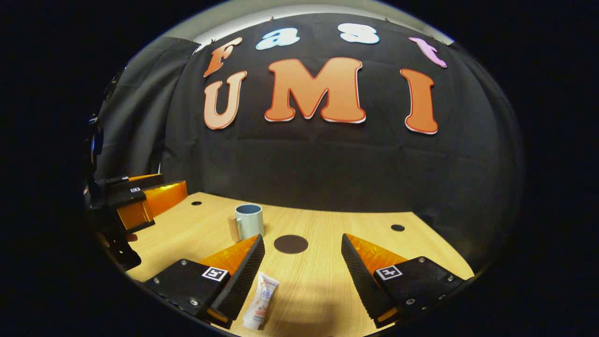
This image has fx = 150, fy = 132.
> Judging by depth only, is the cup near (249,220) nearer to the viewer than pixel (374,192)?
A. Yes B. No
A.
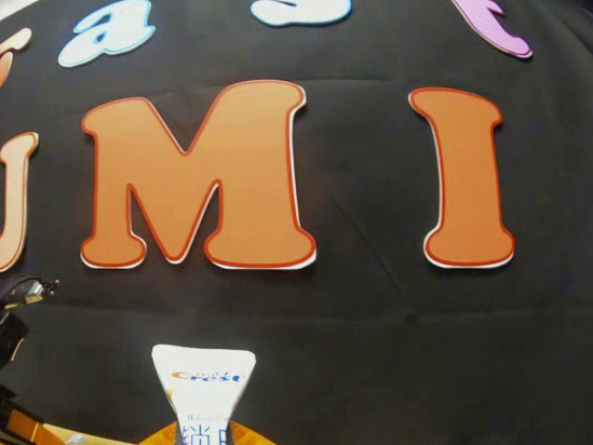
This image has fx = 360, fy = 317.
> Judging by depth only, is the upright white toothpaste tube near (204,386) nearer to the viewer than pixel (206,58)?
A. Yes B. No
A.
